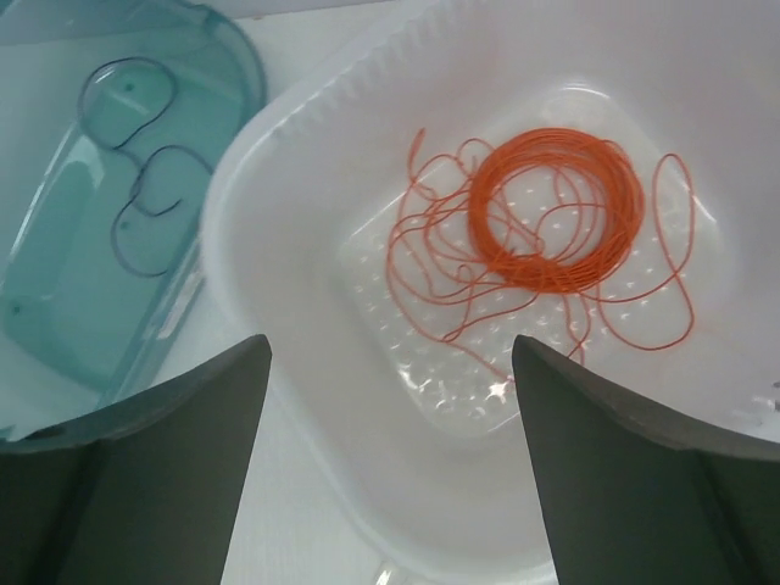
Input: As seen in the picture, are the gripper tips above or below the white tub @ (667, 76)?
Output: below
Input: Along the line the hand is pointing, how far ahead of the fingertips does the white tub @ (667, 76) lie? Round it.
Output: roughly 25 centimetres
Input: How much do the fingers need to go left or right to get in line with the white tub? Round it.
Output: right: 19 centimetres
